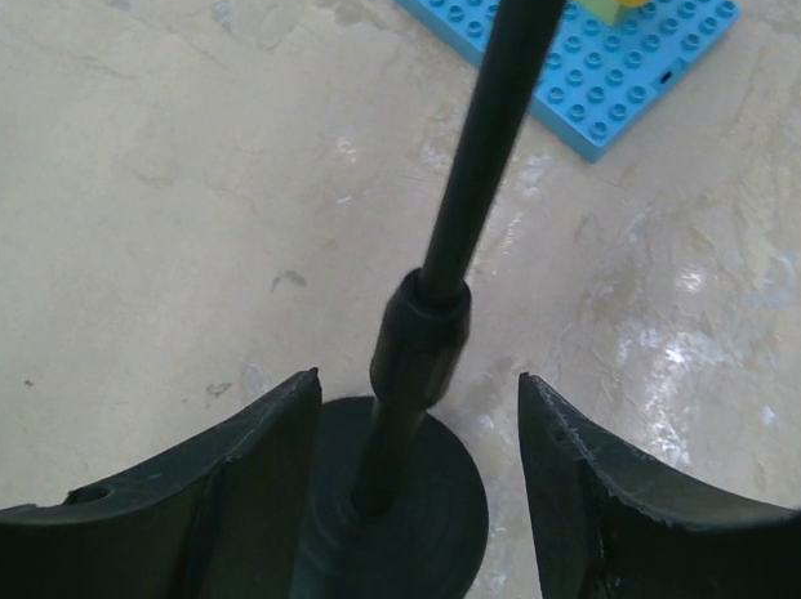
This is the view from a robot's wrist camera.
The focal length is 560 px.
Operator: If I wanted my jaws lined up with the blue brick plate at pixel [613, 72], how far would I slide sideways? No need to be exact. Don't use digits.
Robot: four inches right
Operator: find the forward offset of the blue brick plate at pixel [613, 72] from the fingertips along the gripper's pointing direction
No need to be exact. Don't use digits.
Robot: nine inches
